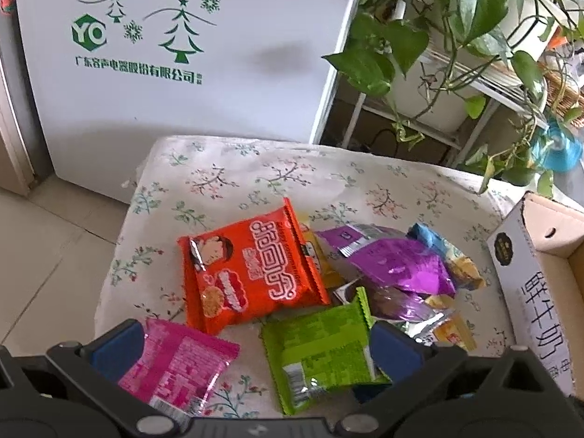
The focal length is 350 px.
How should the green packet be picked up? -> Gently, without crushing or tearing it
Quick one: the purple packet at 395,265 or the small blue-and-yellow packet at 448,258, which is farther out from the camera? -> The small blue-and-yellow packet.
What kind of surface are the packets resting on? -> A table with a floral tablecloth
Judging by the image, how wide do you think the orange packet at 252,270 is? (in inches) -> 3.8 in.
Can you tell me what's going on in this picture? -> A gripper is positioned over a cloth-covered table holding a pile of colorful snack packets, with a white appliance, a leafy plant and an open cardboard box nearby.
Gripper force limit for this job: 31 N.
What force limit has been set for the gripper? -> The gripper force limit is set to 31 N.
